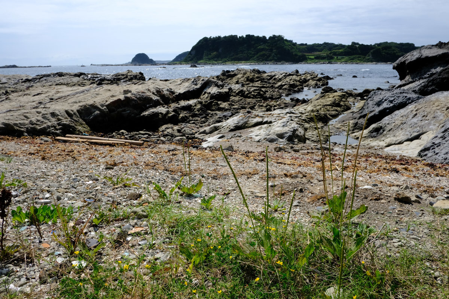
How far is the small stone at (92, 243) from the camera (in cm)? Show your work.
Edge pixels: (85, 242), (99, 242)
True size ≈ 16.4 cm
Size in the image = 99 − 85 = 14 px
Focal length ≈ 280 px
Depth = focal length × true size ÷ size in the image = 280 × 16.4 ÷ 14 = 328.0 cm
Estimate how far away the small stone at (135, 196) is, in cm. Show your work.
Edge pixels: (127, 195), (141, 196)
True size ≈ 25.3 cm
Size in the image = √((141 − 127)² + (196 − 195)²) = 14 px
Depth = focal length × true size ÷ size in the image = 280 × 25.3 ÷ 14 = 506.0 cm
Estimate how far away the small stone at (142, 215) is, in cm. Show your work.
Edge pixels: (135, 215), (148, 215)
True size ≈ 19.5 cm
Size in the image = 148 − 135 = 13 px
Depth = focal length × true size ÷ size in the image = 280 × 19.5 ÷ 13 = 420.0 cm
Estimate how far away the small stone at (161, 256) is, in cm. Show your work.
Edge pixels: (154, 257), (170, 256)
True size ≈ 18.1 cm
Size in the image = √((170 − 154)² + (257 − 256)²) = 16 px
Depth = focal length × true size ÷ size in the image = 280 × 18.1 ÷ 16 = 316.8 cm
